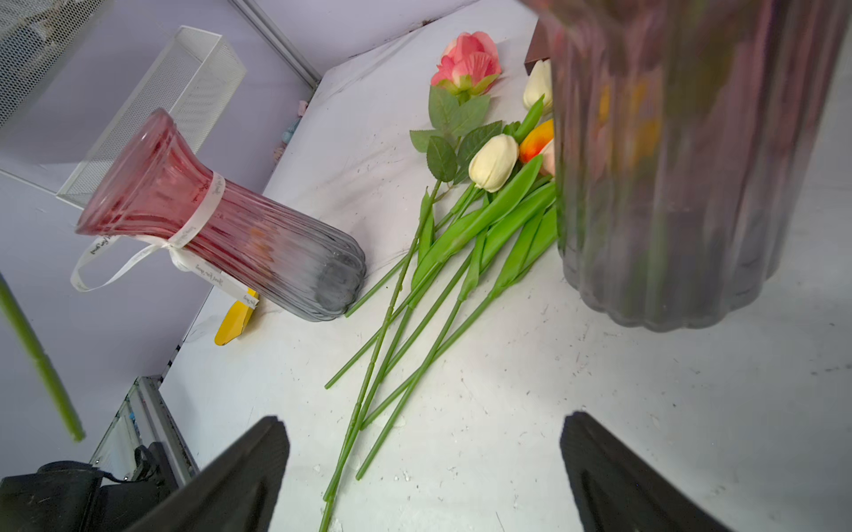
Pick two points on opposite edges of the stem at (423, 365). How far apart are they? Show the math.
Real size: about 16.6 cm
Edges: (358, 479), (461, 301)
Apparent size = sqrt((461 - 358)^2 + (479 - 301)^2) = 206 px
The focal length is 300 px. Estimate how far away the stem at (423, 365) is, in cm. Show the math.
Distance = focal length * real size / apparent size = 300 * 16.6 / 206 = 24.2 cm
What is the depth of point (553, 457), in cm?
18.9
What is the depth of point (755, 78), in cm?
7.0
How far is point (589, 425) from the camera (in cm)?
8.4
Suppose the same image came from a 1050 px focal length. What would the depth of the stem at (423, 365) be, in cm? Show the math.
Distance = focal length * real size / apparent size = 1050 * 16.6 / 206 = 84.6 cm
